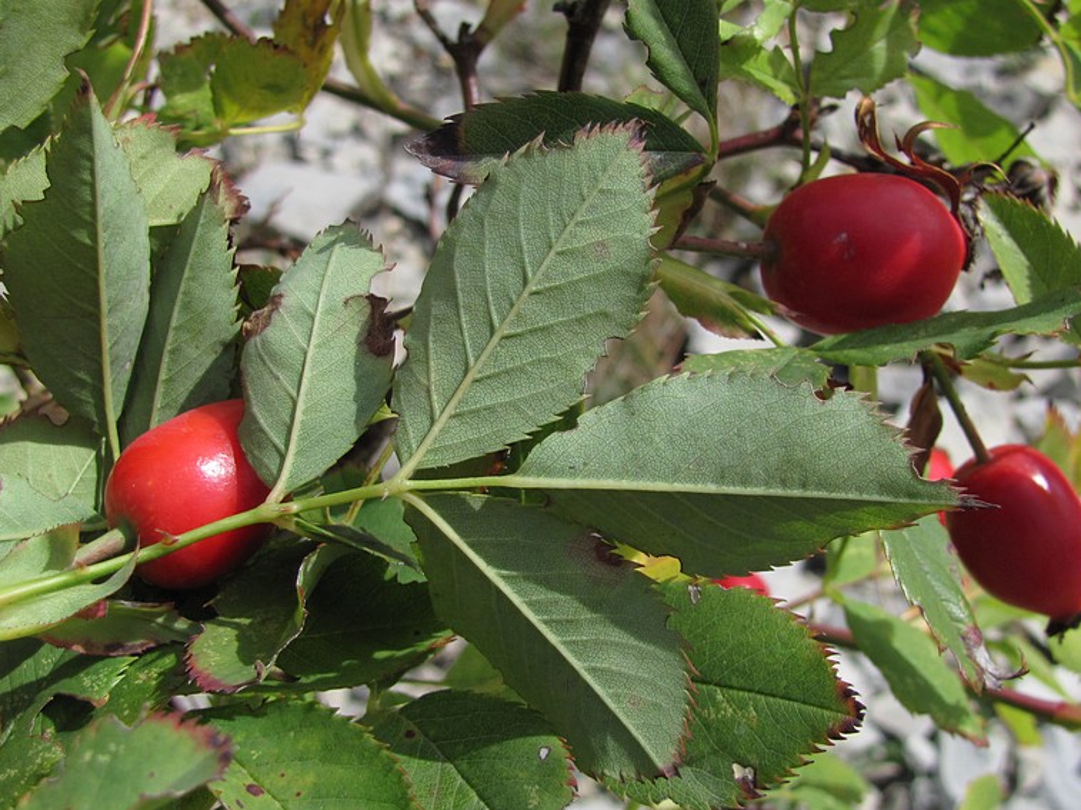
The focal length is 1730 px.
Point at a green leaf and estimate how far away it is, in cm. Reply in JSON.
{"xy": [731, 472], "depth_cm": 12.7}
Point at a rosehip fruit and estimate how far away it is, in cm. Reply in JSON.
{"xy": [861, 253], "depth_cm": 16.3}
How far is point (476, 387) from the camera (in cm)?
13.3
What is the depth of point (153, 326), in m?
0.14
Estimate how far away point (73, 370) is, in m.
0.14
